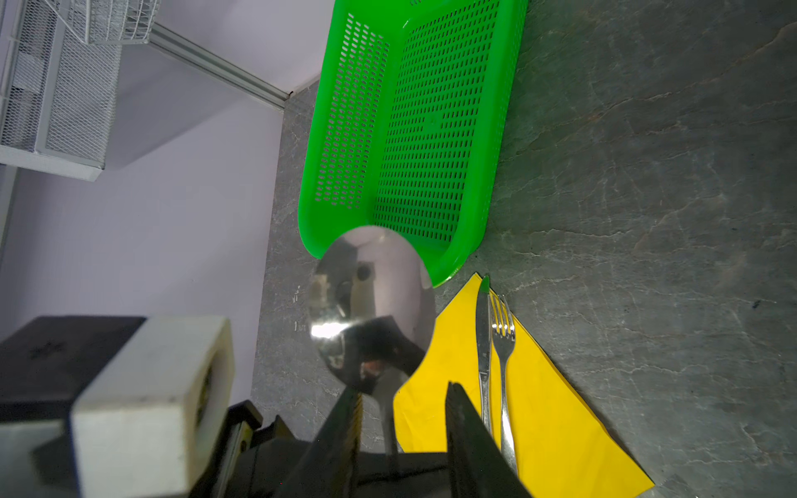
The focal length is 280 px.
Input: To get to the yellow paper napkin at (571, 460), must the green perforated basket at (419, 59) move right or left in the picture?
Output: right
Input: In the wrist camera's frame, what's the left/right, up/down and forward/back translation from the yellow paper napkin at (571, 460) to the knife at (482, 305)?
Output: left 2.1 in, then up 4.2 in, then forward 2.6 in
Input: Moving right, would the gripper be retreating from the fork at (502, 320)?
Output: no
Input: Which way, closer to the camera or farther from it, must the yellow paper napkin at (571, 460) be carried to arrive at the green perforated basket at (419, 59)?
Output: farther
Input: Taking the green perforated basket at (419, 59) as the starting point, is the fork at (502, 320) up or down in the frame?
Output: down
